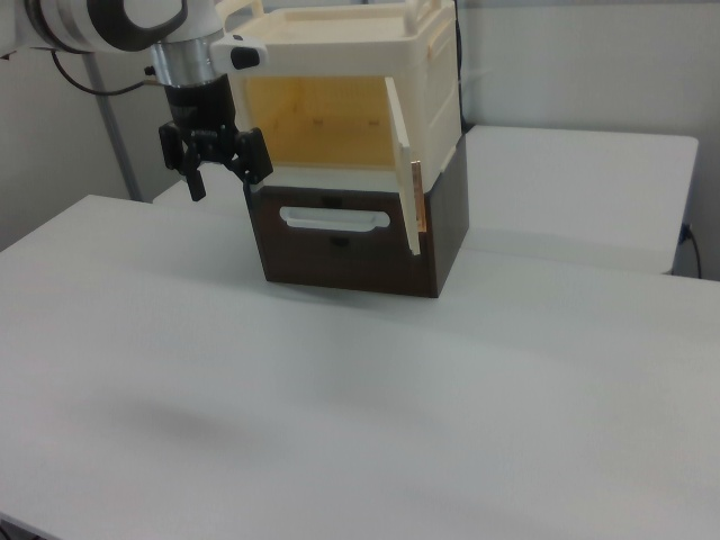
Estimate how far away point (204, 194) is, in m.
0.918
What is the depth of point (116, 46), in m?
0.672
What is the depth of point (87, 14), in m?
0.646
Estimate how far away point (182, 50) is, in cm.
74.7
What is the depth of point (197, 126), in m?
0.800
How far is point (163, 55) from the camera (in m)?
0.753
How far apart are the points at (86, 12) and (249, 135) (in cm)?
22.3
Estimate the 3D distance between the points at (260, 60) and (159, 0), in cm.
14.3
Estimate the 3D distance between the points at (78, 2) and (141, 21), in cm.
5.8
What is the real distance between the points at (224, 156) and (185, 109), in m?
0.072
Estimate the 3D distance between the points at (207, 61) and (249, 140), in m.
0.099
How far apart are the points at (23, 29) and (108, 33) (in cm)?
11.1
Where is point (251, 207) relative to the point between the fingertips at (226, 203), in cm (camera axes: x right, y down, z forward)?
3.8, 0.9, -3.2
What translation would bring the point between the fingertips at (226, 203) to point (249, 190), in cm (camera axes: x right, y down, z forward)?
3.6, -1.1, -4.3
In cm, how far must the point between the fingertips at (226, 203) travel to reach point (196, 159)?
6.8
